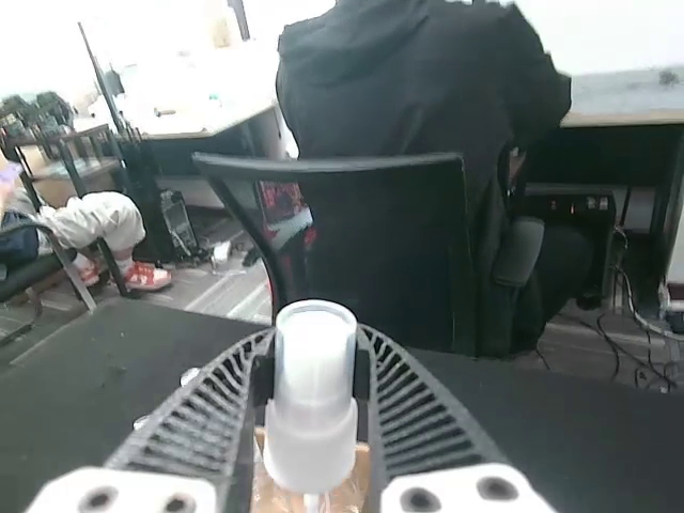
Q1. Can you tell how far the surface at column 314, row 145 is from the camera? Roughly is fine.
A1. About 0.7m.

Q2. Order the surface at column 34, row 21 and the surface at column 145, row 339 by distance to the camera: which is closest?
A2. The surface at column 145, row 339.

Q3. Which lies at the greater depth: the surface at column 212, row 348 or the surface at column 670, row 127?
A3. The surface at column 670, row 127.

Q4. the camera and the surface at column 587, row 301 more than 1m apart? (Y/N)
A4. Y.

Q5. Given 2m, is the surface at column 82, row 88 nearer the camera than that? (Y/N)
A5. N.

